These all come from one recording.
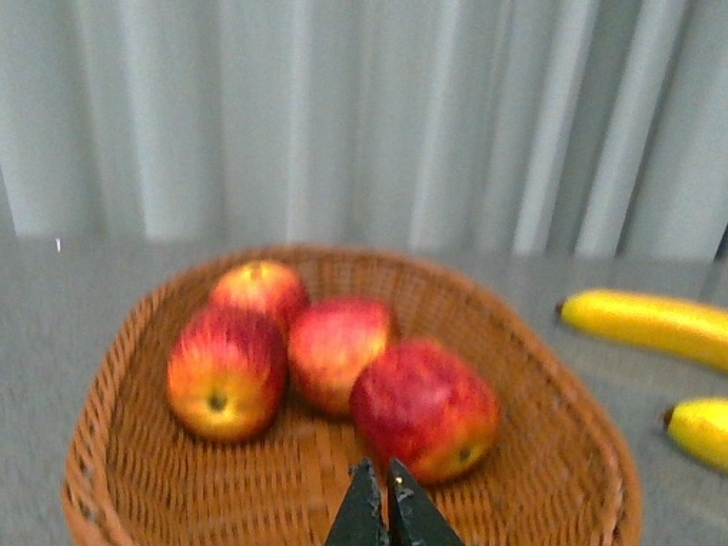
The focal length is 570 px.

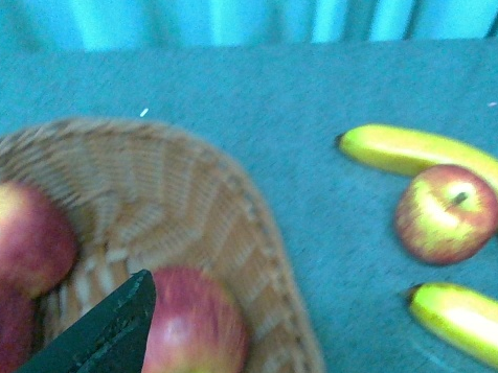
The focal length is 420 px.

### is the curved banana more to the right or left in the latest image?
right

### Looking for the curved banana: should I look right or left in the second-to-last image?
right

